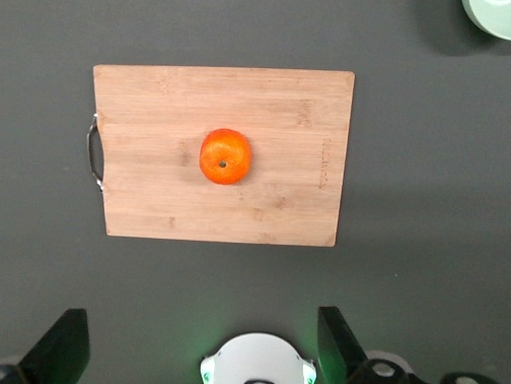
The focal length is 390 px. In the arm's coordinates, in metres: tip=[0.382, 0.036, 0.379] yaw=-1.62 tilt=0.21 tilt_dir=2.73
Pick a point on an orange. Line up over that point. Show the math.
Orange: at (224, 153)
Spot straight below the gripper: (240, 160)
Offset right in the image ≈ -0.018 m
Offset up in the image ≈ 0.008 m
Image right, in the arm's axes = (cos(yaw), sin(yaw)) = (cos(-1.62), sin(-1.62)) = (-0.049, -0.999)
Image up, in the arm's axes = (-sin(yaw), cos(yaw)) = (0.999, -0.049)
Move = offset right × image right + offset up × image up = -0.018 × (-0.049, -0.999) + 0.008 × (0.999, -0.049) = (0.009, 0.018) m
Goal = tip + move = (0.382, 0.036) + (0.009, 0.018) = (0.391, 0.054) m
Distance to move = √(0.009² + 0.018²) = 0.02012 m
Lined up before moving (within 0.02 m)? 0.02012 ≥ 0.02, so no
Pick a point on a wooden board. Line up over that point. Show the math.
Wooden board: at (157, 111)
Spot straight below the gripper: (240, 160)
Offset right in the image ≈ -0.110 m
Offset up in the image ≈ 0.054 m
Image right, in the arm's axes = (cos(yaw), sin(yaw)) = (cos(-1.62), sin(-1.62)) = (-0.049, -0.999)
Image up, in the arm's axes = (-sin(yaw), cos(yaw)) = (0.999, -0.049)
Move = offset right × image right + offset up × image up = -0.110 × (-0.049, -0.999) + 0.054 × (0.999, -0.049) = (0.059, 0.107) m
Goal = tip + move = (0.382, 0.036) + (0.059, 0.107) = (0.441, 0.143) m
Distance to move = √(0.059² + 0.107²) = 0.122 m
Lined up before moving (within 0.02 m)? 0.122 ≥ 0.02, so no
